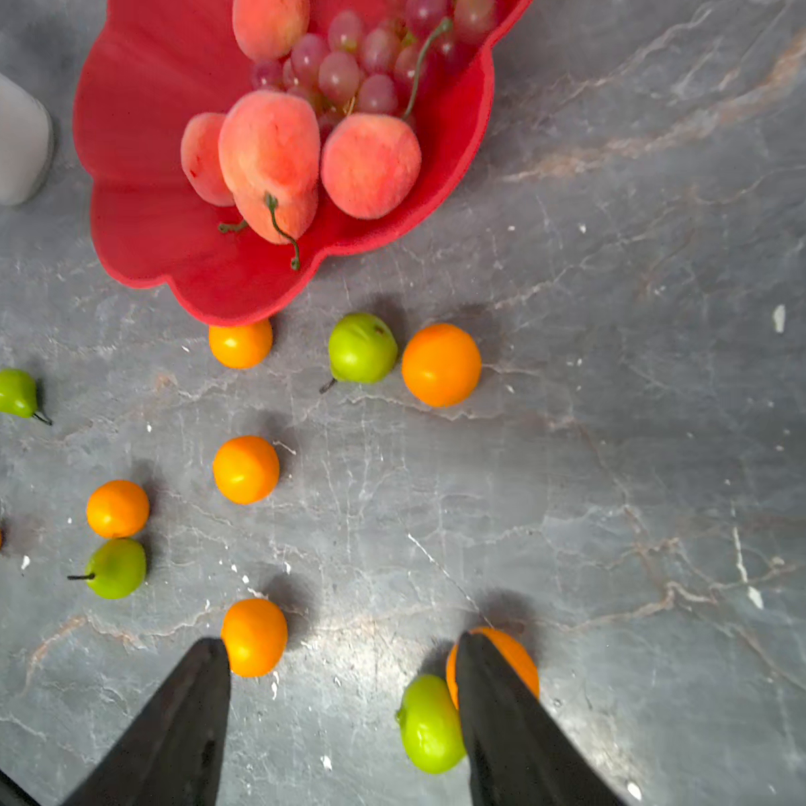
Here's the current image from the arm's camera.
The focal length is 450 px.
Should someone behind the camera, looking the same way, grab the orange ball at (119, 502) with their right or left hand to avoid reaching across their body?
left
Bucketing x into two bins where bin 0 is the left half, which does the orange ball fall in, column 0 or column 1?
column 0
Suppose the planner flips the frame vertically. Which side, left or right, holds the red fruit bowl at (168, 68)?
left
